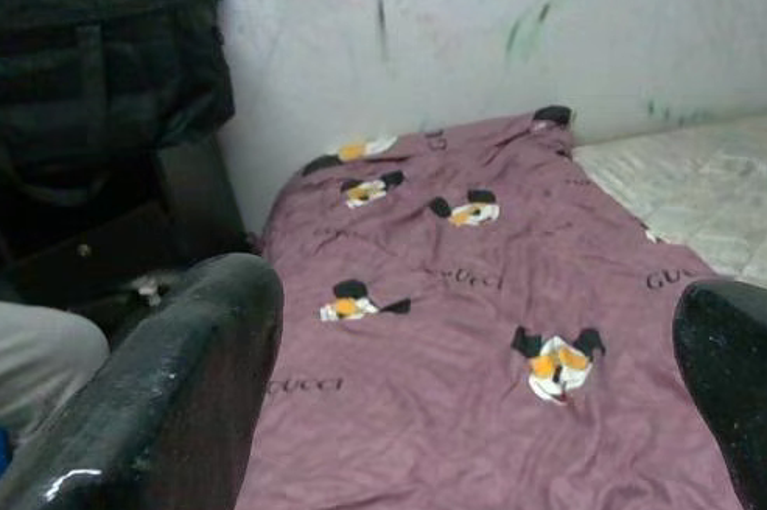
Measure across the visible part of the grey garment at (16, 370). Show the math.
True size ≈ 16.0 cm
Endpoints: (8, 430), (25, 307)
Size in pixels = √((25 - 8)² + (430 - 307)²) = 124 px
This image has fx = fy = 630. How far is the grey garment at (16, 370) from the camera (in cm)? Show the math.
Depth = focal length × true size / size in pixels = 630 × 16.0 / 124 = 81.3 cm
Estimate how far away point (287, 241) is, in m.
1.126
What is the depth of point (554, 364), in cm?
72.2
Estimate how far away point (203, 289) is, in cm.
8.2
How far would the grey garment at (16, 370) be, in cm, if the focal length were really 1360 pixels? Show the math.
Depth = focal length × true size / size in pixels = 1360 × 16.0 / 124 = 175.5 cm
